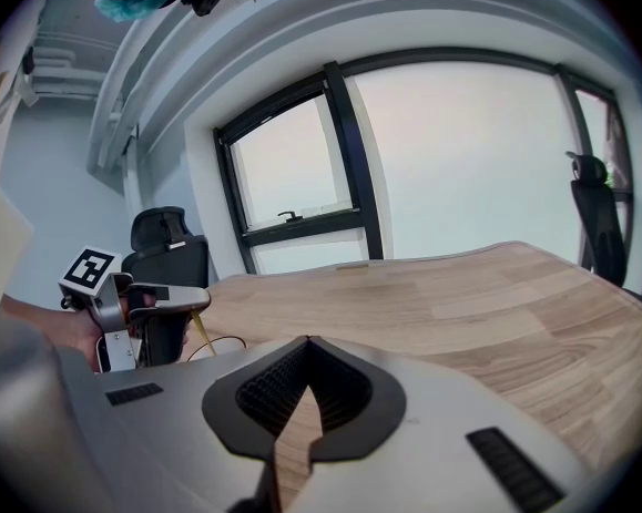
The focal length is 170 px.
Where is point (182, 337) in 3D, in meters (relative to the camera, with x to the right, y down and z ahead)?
(-0.179, 0.108, 0.168)

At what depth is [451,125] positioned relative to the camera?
1.936 feet

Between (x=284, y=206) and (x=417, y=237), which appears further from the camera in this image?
(x=284, y=206)

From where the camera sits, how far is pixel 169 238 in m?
0.579

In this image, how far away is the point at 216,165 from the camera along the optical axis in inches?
37.50

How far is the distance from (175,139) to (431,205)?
1611 mm

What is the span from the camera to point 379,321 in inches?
11.74

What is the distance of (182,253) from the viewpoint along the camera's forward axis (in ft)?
2.203

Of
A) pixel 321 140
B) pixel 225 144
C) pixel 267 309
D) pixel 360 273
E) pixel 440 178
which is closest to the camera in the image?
pixel 267 309

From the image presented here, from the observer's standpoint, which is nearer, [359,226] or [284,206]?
[359,226]

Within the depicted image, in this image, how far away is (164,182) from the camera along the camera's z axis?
2.892ft

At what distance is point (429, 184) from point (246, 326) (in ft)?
3.189

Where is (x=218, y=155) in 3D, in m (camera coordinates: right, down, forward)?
(-0.709, -0.703, 0.945)

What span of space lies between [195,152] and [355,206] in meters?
1.041

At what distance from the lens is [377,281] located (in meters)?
0.454

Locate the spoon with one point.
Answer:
(200,328)

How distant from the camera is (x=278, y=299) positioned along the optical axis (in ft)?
1.551

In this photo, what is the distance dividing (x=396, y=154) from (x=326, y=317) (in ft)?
2.766
